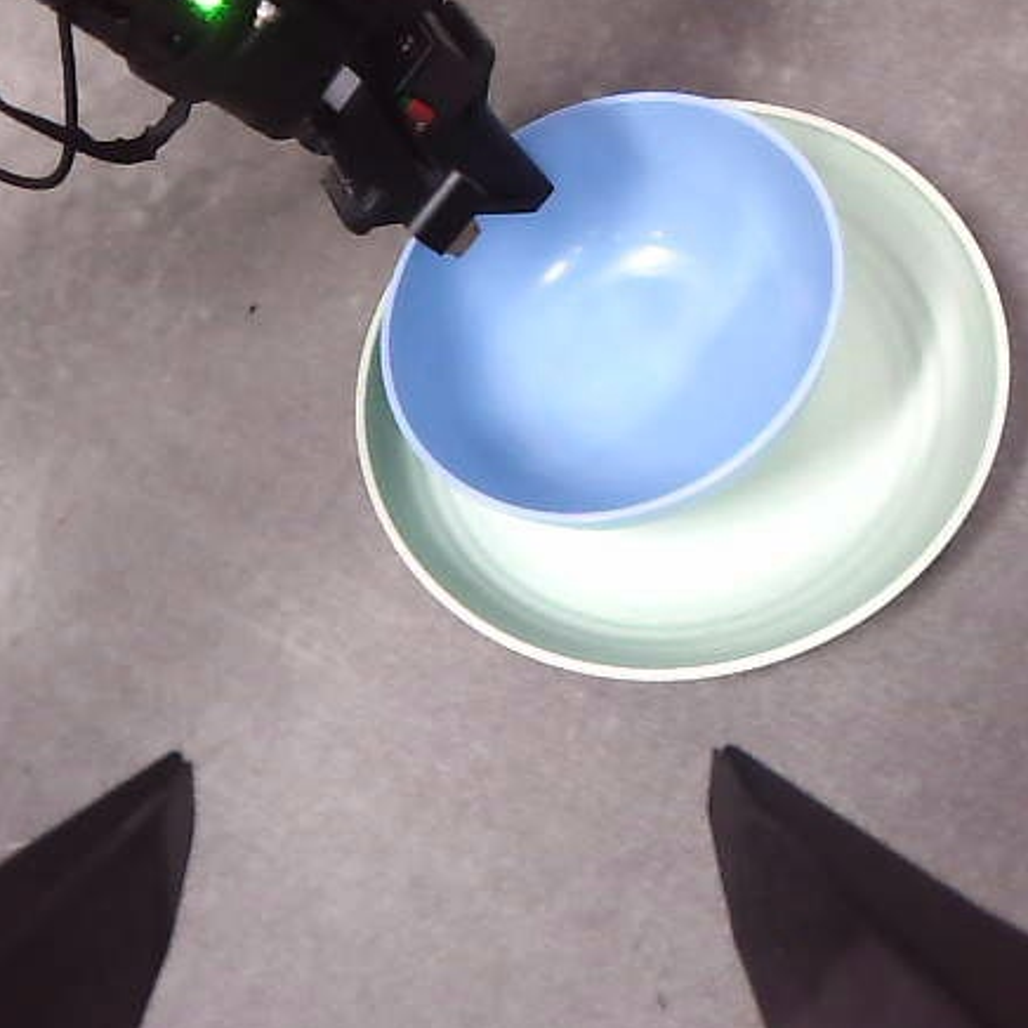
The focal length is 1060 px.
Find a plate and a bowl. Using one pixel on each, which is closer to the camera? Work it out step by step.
Plate: pixel (809, 545), depth ≈ 32.4 cm
Bowl: pixel (621, 298), depth ≈ 37.1 cm
Comparison: 32.4 < 37.1
Closer to the camera: plate
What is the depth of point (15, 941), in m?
0.082
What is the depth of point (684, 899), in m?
0.306
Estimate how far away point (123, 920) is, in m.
0.101
